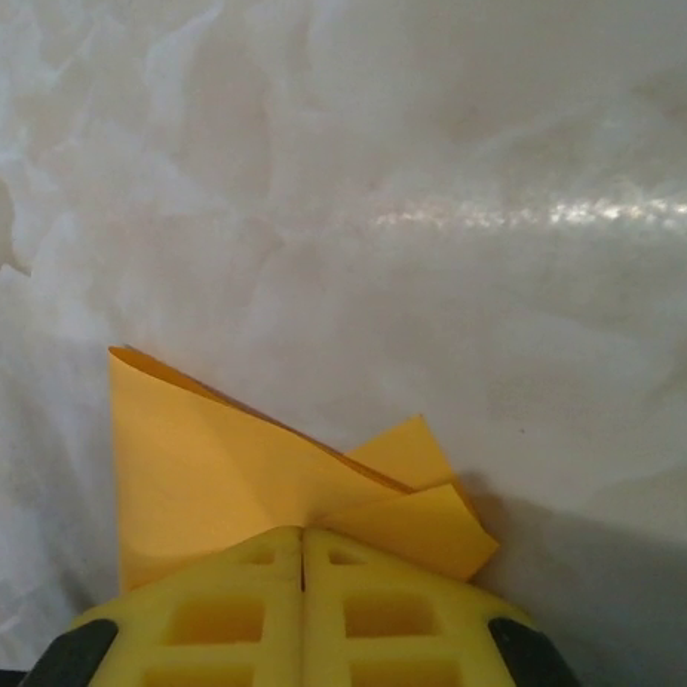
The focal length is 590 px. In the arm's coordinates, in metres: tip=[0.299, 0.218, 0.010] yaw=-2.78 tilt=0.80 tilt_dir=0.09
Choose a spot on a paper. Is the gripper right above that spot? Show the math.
Paper: at (212, 475)
Going straight down, the gripper lands at: (310, 551)
Offset right in the image ≈ -0.023 m
Offset up in the image ≈ 0.007 m
Image right, in the arm's axes = (cos(yaw), sin(yaw)) = (cos(-2.78), sin(-2.78)) = (-0.935, -0.354)
Image up, in the arm's axes = (-sin(yaw), cos(yaw)) = (0.354, -0.935)
Move = offset right · image right + offset up · image up = -0.023 · (-0.935, -0.354) + 0.007 · (0.354, -0.935) = (0.024, 0.002) m
Target = tip + move = (0.299, 0.218) + (0.024, 0.002) = (0.323, 0.220) m
Length of the move = √(0.024² + 0.002²) = 0.024 m
Lined up (within 0.02 m)? 0.024 ≥ 0.02, so no
